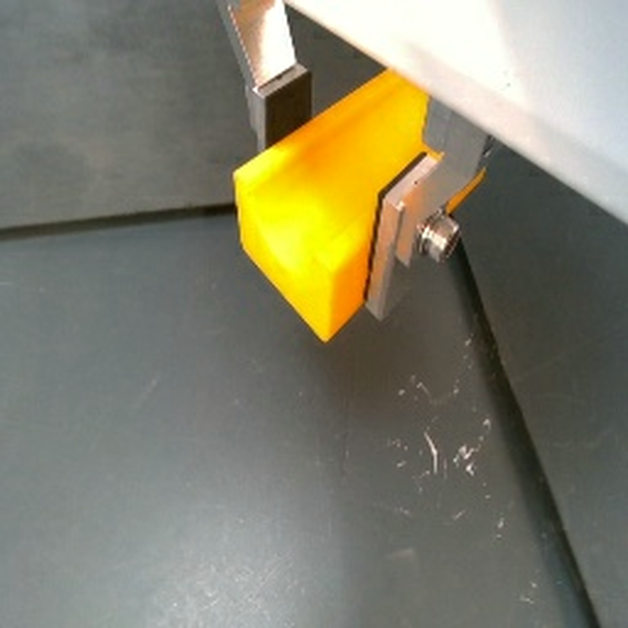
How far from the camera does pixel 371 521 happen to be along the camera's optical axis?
16.3 centimetres

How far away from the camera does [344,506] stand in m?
0.166

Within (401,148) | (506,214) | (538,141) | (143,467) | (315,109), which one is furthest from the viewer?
(315,109)

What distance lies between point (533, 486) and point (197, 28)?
0.827 ft

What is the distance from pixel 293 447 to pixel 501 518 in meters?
0.093

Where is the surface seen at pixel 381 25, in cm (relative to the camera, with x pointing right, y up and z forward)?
(1.5, 4.5, 7.9)

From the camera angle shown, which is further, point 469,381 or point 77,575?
point 469,381

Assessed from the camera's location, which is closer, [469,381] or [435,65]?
[435,65]

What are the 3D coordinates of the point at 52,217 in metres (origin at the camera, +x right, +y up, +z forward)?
(-0.160, 0.047, 0.239)

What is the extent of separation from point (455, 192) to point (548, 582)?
5.00 inches

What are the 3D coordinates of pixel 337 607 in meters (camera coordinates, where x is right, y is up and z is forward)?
(0.012, -0.085, 0.149)

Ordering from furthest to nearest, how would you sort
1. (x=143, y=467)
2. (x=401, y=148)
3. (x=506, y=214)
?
(x=506, y=214)
(x=143, y=467)
(x=401, y=148)

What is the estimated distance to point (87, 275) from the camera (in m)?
0.230

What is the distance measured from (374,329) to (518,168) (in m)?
0.101

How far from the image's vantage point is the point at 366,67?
0.758 ft

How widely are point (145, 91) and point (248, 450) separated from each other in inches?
6.72

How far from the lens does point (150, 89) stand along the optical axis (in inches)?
8.99

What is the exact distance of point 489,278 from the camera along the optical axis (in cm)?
20.0

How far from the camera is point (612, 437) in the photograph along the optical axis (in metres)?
0.145

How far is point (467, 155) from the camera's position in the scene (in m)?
0.097

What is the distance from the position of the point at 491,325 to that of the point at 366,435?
0.251 feet

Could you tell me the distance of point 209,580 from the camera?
15.5 cm

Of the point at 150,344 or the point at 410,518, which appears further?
the point at 150,344
